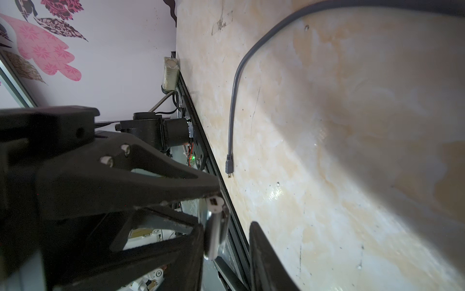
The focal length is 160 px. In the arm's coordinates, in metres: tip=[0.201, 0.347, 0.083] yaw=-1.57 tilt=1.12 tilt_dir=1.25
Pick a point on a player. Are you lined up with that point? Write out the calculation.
Player: at (213, 234)
Where the gripper would land if it went straight down: (311, 202)
Offset right in the image ~ 0.001 m
Offset up in the image ~ 0.003 m
Image right, in the arm's axes = (cos(yaw), sin(yaw)) = (cos(-1.57), sin(-1.57)) = (0.001, -1.000)
Image up, in the arm's axes = (-sin(yaw), cos(yaw)) = (1.000, 0.001)
Move = offset right * image right + offset up * image up = 0.001 * (0.001, -1.000) + 0.003 * (1.000, 0.001) = (0.003, -0.001) m
Target = tip + move = (0.201, 0.347) + (0.003, -0.001) = (0.204, 0.346) m
Length of the move = sqrt(0.003**2 + (-0.001)**2) = 0.003 m
Lined up (within 0.02 m)? 0.003 < 0.02, so yes
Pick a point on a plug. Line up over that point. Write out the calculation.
Plug: at (229, 169)
Where the gripper would land if it went straight down: (311, 202)
Offset right in the image ~ -0.131 m
Offset up in the image ~ -0.016 m, ignoring height (the point only appears above the landing spot because of the viewpoint)
Image right, in the arm's axes = (cos(yaw), sin(yaw)) = (cos(-1.57), sin(-1.57)) = (0.001, -1.000)
Image up, in the arm's axes = (-sin(yaw), cos(yaw)) = (1.000, 0.001)
Move = offset right * image right + offset up * image up = -0.131 * (0.001, -1.000) + (-0.016) * (1.000, 0.001) = (-0.016, 0.131) m
Target = tip + move = (0.201, 0.347) + (-0.016, 0.131) = (0.185, 0.478) m
Length of the move = sqrt((-0.016)**2 + 0.131**2) = 0.132 m
Lined up before the move (within 0.02 m)? 0.132 >= 0.02, so no
